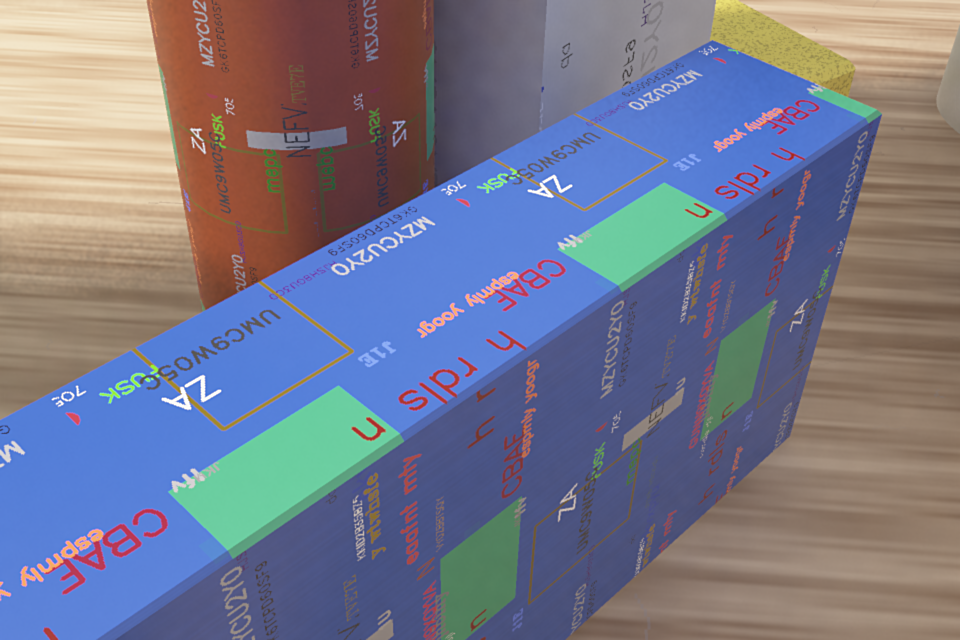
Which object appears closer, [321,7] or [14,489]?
[14,489]

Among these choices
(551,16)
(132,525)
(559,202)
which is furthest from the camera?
(551,16)

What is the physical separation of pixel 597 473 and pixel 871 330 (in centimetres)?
12.8

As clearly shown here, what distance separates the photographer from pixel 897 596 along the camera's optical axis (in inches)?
8.95

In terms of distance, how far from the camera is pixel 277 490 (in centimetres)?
13.4

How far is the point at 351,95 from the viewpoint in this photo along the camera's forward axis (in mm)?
203

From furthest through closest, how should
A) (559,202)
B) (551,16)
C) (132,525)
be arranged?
(551,16) > (559,202) > (132,525)

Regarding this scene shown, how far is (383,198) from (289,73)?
34 mm

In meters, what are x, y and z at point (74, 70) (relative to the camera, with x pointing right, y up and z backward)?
(-0.135, 0.083, -0.380)

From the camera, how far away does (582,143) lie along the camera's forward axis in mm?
193

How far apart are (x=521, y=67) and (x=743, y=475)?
9.9 cm

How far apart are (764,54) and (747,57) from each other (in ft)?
0.390

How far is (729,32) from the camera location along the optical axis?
339mm

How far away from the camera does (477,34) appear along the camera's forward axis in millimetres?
229

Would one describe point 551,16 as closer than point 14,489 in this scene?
No

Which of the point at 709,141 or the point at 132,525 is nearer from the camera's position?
the point at 132,525

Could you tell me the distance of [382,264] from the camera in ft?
0.548

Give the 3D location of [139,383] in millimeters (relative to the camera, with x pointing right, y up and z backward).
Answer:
(-44, -8, -147)

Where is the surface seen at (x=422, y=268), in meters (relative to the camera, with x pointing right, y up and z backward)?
(-0.008, 0.007, -0.167)

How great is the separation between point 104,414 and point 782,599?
0.466ft

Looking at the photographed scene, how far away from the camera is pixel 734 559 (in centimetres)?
23.3

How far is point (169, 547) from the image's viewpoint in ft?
0.419
